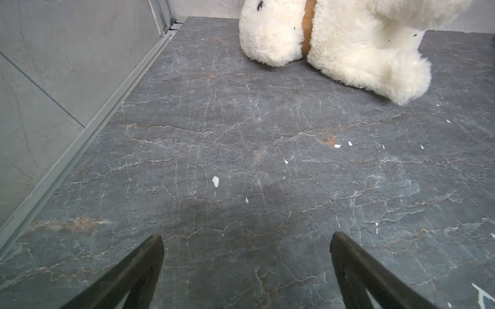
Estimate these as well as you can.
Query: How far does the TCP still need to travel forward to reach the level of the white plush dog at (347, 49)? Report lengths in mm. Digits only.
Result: 161
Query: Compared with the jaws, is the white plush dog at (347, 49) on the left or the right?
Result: right
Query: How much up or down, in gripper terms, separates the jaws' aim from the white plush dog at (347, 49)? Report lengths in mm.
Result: 93 up
